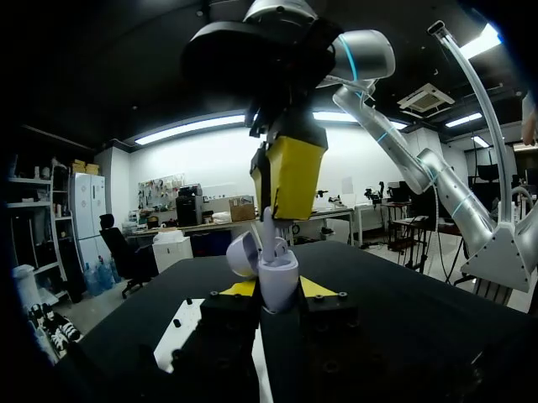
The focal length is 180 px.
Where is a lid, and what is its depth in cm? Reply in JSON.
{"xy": [244, 252], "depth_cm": 10.1}
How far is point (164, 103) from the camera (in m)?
2.38
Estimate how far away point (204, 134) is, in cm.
298.0
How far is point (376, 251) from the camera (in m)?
2.58
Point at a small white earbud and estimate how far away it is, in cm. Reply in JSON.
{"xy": [268, 234], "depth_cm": 9.6}
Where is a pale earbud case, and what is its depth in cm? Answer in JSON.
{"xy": [277, 284], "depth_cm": 9.3}
